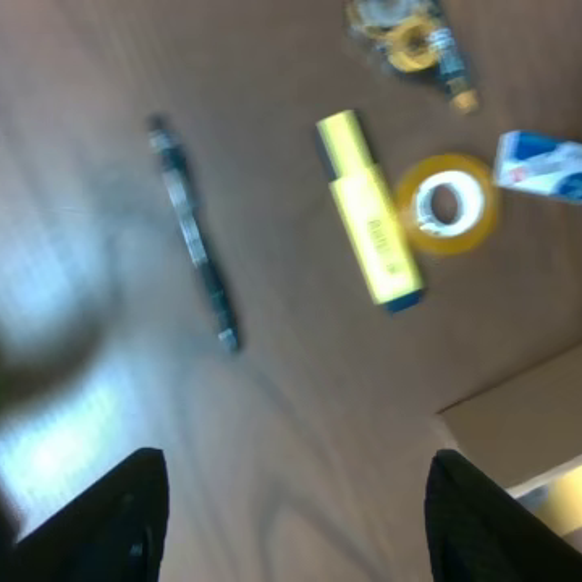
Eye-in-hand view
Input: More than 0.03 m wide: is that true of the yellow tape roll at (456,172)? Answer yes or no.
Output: Yes.
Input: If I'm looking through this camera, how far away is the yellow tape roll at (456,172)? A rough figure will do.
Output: 0.29 m.
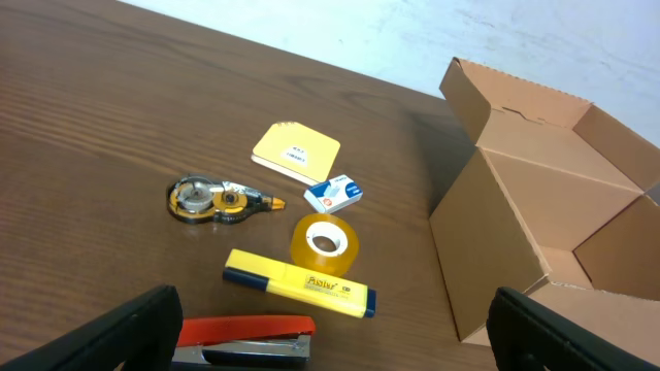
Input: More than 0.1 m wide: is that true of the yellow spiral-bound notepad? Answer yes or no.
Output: No.
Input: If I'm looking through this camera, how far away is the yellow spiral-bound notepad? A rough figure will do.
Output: 0.36 m.
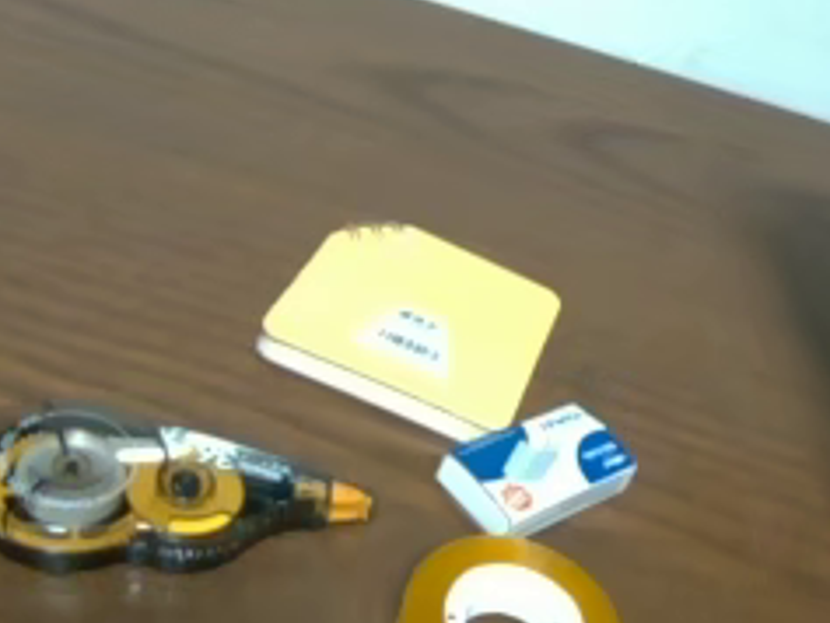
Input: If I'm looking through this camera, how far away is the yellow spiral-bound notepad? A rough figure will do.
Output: 0.36 m.
